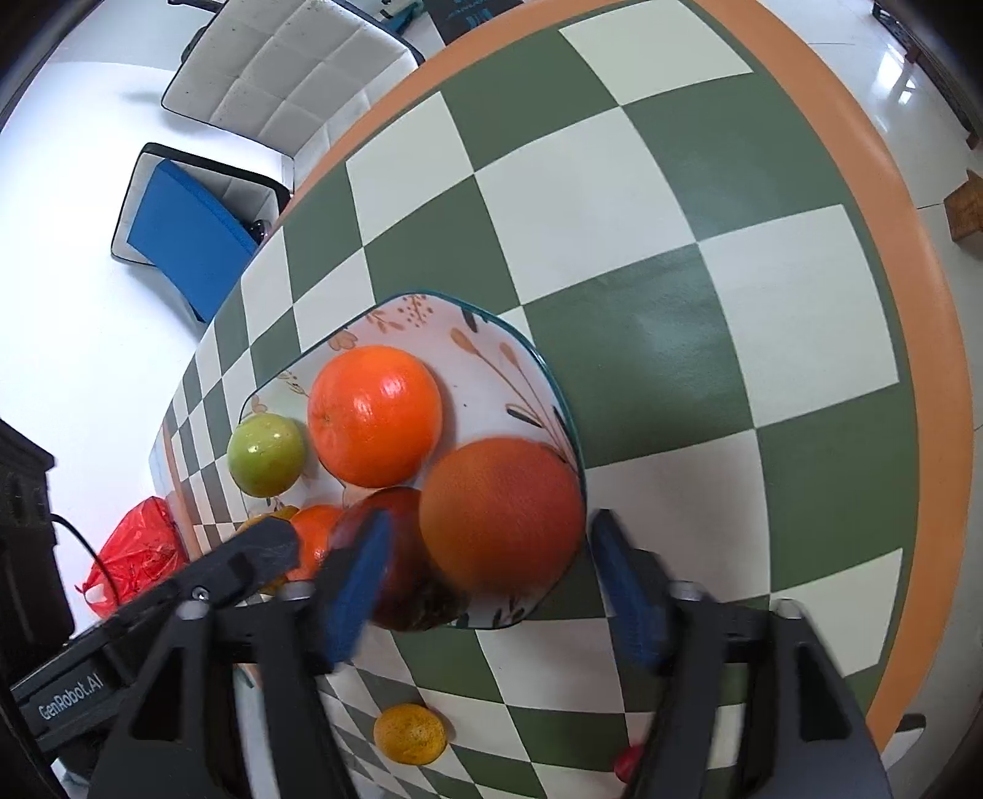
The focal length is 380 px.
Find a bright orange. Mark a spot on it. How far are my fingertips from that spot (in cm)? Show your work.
Where the fingertips would meet: at (491, 521), depth ≈ 12.9 cm
Bright orange: at (373, 409), depth ≈ 13.7 cm
Ahead = object depth − fingertip depth = 13.7 − 12.9 = 0.8 cm
Right of the fingertips ≈ -4.4 cm
Down from the fingertips ≈ -3.9 cm
Straight-line distance = √(ahead² + right² + down²) = √(0.8² + (-4.4)² + (-3.9)²) = 5.9 cm
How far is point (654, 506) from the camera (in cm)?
14.1
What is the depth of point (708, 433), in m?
0.127
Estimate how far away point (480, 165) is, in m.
0.155
